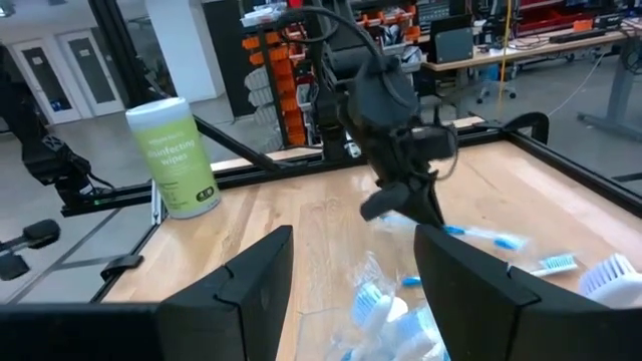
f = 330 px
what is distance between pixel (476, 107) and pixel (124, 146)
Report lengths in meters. I'd say 4.286 m.
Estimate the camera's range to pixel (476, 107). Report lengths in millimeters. 3355 mm.
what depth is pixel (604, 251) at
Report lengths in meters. About 0.363 m from the camera.
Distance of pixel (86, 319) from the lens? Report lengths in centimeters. 3.4 cm, roughly.
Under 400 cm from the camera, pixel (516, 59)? yes
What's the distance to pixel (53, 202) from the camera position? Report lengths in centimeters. Its depth is about 315.7 cm.
